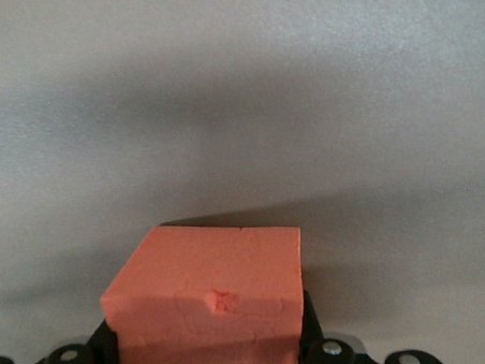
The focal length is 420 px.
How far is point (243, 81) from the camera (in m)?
0.162
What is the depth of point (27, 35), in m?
0.169
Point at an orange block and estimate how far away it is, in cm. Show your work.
Position in the image: (203, 305)
Edge pixels: (107, 321), (300, 321)
Span in pixels = 300 - 107 = 193 px
Real span ≈ 5.8 cm
Distance from the camera = focal length × real span / span in pixels = 420 × 5.8 / 193 = 12.6 cm
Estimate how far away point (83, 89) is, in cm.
17.0
